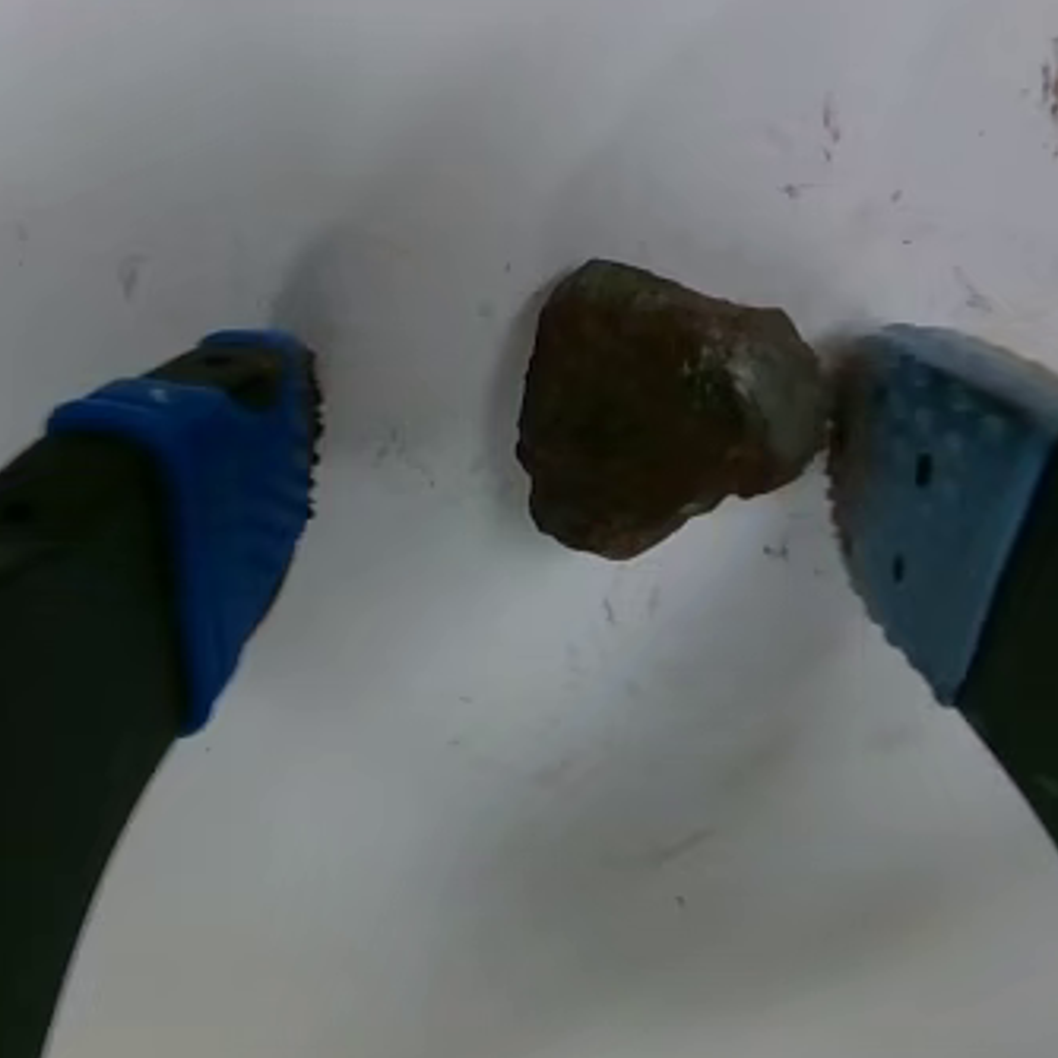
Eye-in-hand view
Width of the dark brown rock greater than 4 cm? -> No
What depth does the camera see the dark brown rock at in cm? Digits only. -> 10.2
